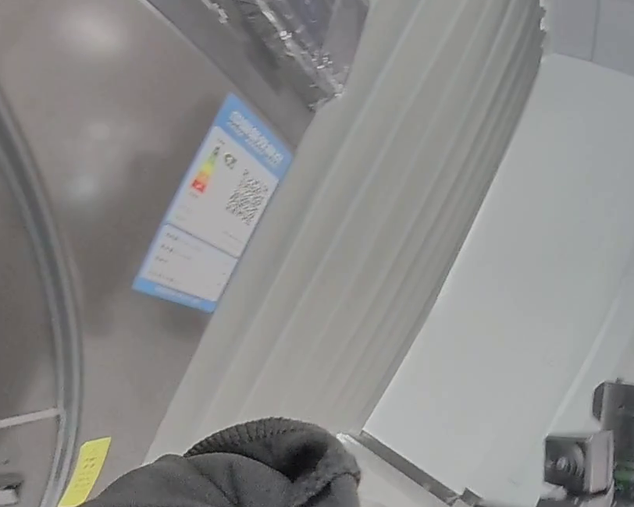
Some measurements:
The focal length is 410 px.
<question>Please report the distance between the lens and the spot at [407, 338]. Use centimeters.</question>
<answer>222.1</answer>
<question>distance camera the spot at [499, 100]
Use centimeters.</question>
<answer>193.0</answer>
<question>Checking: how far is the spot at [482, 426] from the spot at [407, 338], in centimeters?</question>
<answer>66.0</answer>
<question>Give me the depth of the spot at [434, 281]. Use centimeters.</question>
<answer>220.1</answer>
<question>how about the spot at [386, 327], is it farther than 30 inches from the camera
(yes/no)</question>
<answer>Yes</answer>
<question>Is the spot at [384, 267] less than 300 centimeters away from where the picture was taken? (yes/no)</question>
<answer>Yes</answer>
